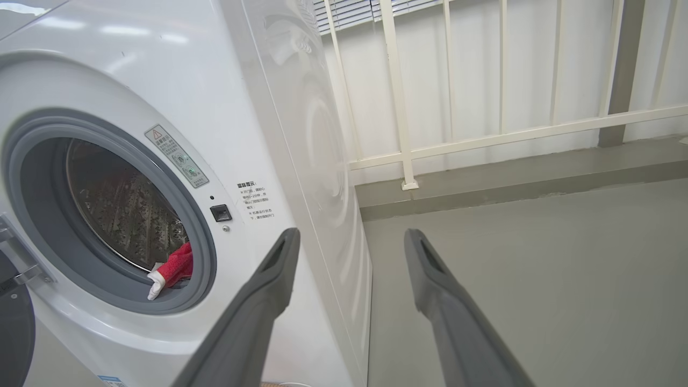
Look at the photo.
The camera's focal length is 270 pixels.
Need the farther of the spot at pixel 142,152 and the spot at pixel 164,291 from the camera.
The spot at pixel 164,291.
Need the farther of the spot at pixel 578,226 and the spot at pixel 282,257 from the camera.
The spot at pixel 578,226.
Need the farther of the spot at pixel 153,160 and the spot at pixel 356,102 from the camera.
The spot at pixel 356,102.
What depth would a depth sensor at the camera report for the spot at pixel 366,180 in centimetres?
About 124.2 centimetres.
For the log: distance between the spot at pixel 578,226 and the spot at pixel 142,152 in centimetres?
~108.6 centimetres
